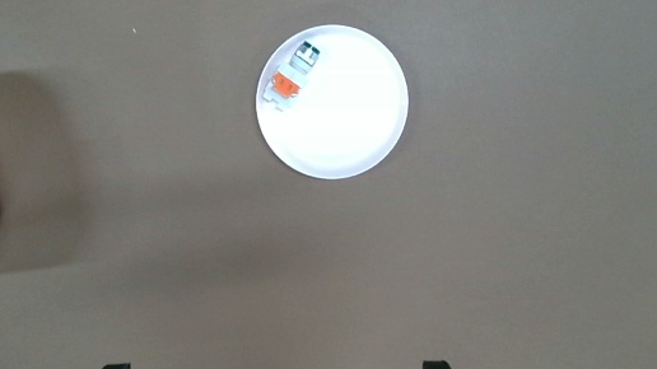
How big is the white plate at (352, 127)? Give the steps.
Physical size ≈ 18.4 cm
Edge pixels: (332, 26), (332, 178)
Size in the image = 178 − 26 = 152 px
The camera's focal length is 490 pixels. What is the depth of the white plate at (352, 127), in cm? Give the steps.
Distance from the camera = focal length × physical size ÷ size in the image = 490 × 18.4 ÷ 152 = 59.3 cm
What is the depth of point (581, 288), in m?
0.648
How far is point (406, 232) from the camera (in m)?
0.640
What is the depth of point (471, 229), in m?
0.637
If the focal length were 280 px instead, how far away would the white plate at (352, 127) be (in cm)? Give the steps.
Distance from the camera = focal length × physical size ÷ size in the image = 280 × 18.4 ÷ 152 = 33.9 cm
